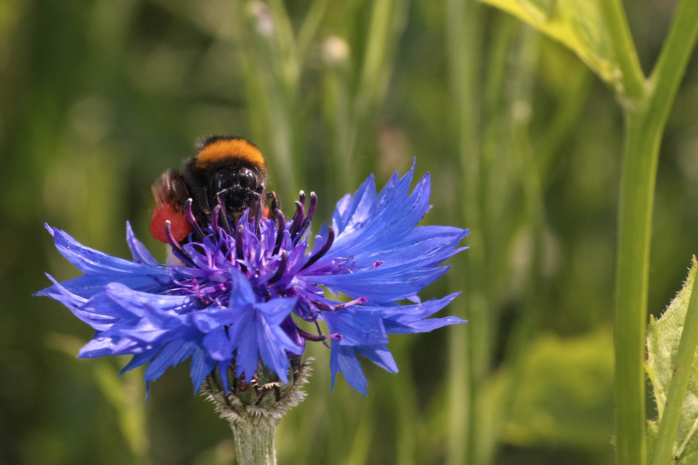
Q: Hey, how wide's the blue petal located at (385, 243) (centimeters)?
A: 1.1 centimeters
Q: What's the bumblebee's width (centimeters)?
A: 0.8 centimeters
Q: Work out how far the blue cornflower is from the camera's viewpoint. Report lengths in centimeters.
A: 9.5 centimeters
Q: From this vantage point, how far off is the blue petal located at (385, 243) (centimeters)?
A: 9.9 centimeters
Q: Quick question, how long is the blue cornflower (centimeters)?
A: 3.7 centimeters
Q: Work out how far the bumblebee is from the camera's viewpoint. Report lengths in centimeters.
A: 10.7 centimeters
